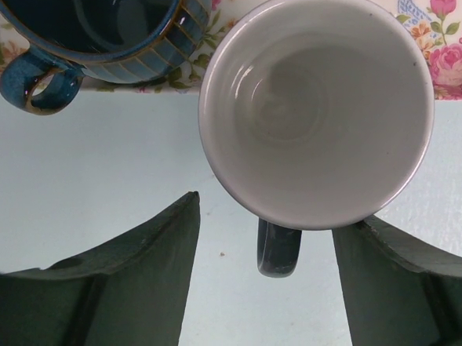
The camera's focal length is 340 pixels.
Operator: Poking the dark blue mug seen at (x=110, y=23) so it moves toward the image's vertical centre line: left or right side?
Robot: Left.
Operator: Should the gripper head left in the camera's view if it wants to get sideways closer to the handle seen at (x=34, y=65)?
Robot: Yes.
Operator: Looking at this photo's reflection in a mirror, which side of the picture is the dark blue mug on, right or left?
Robot: Right.
Operator: After turning this image 90 degrees to the right, is the handle in the top or bottom half?
Robot: Top.
